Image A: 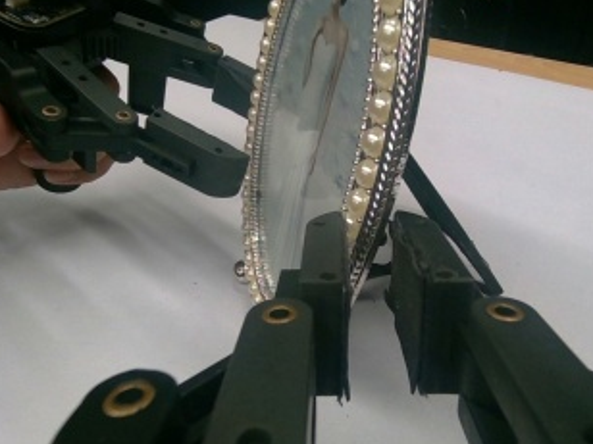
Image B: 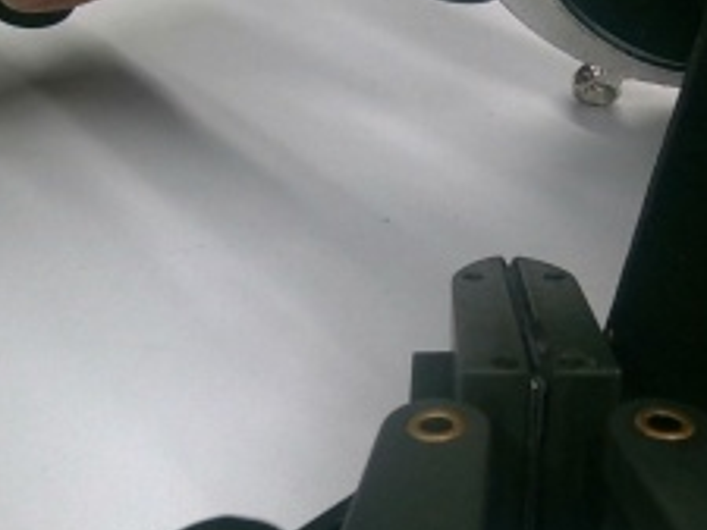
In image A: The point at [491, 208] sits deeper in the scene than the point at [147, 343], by 0.037 meters.
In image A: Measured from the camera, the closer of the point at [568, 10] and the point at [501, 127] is the point at [501, 127].
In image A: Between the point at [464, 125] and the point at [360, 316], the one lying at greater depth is the point at [464, 125].
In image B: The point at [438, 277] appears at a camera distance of 0.147 meters.
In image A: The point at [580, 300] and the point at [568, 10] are 1.753 meters apart.
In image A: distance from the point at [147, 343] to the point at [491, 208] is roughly 0.203 meters
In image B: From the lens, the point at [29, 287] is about 0.168 meters away.
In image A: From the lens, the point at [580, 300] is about 0.187 meters away.
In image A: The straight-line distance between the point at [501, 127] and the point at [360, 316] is 0.202 meters.
